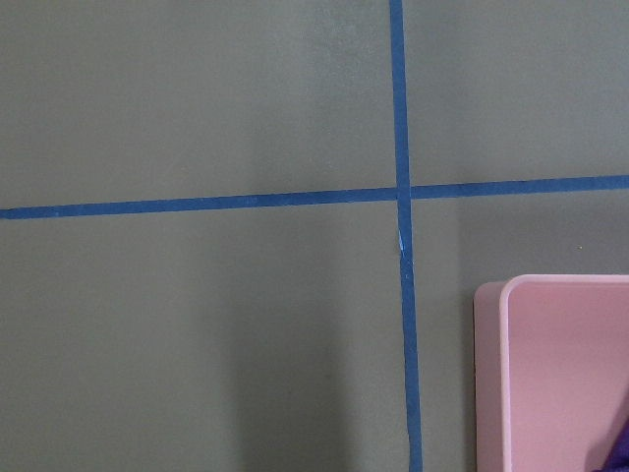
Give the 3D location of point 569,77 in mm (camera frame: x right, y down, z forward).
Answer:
(191, -118, 341)

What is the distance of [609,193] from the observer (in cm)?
33.3

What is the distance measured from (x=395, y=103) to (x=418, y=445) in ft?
0.857

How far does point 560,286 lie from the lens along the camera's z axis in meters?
0.332

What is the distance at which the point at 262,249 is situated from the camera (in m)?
0.361

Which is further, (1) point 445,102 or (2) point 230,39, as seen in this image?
(2) point 230,39

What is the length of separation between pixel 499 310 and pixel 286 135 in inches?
8.24

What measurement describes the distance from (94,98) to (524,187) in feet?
1.166

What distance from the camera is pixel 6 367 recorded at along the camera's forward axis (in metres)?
0.382

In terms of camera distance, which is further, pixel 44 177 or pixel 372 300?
pixel 44 177

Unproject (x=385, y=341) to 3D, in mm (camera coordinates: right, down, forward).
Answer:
(53, 82, 347)

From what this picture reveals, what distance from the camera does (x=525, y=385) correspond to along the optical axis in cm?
33.1

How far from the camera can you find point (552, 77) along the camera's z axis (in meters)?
0.342

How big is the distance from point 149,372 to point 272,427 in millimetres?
109

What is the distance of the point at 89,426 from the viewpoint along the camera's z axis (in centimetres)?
37.1

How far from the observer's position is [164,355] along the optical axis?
366 mm

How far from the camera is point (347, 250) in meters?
0.354

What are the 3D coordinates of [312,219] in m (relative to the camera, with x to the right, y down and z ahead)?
(-0.003, -0.012, 0.358)

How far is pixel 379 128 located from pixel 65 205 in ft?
0.883

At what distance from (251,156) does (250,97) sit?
48 millimetres

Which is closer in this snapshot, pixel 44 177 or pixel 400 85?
pixel 400 85
